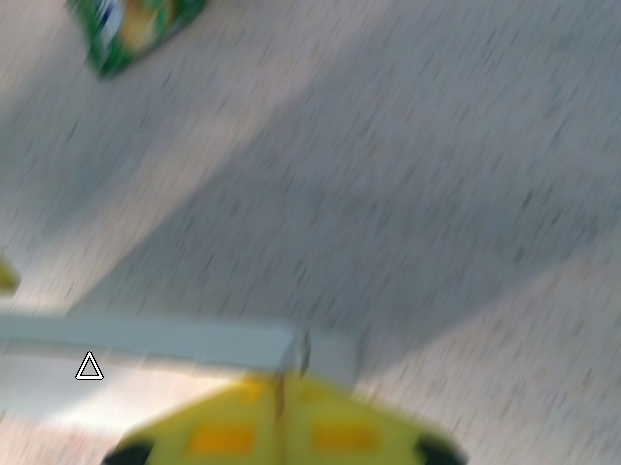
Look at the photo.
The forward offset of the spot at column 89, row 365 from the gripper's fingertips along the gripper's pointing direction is 14 mm.
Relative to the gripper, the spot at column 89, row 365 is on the left.
